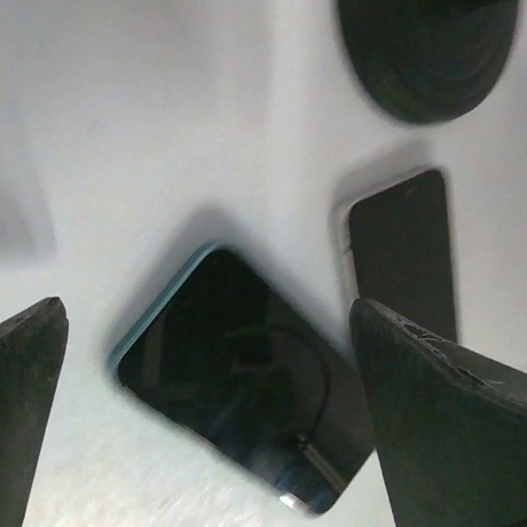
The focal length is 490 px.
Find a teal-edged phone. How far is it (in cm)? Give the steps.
Pixel: (244, 372)
Edge pixels: (212, 444), (308, 322)
Span in the image = sqrt((308 - 212)**2 + (444 - 322)**2) = 155 px
True span ~ 6.5 cm
Depth = focal length * true span / span in the image = 490 * 6.5 / 155 = 20.5 cm
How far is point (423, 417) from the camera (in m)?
0.099
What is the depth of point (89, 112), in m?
0.161
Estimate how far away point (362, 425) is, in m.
0.246
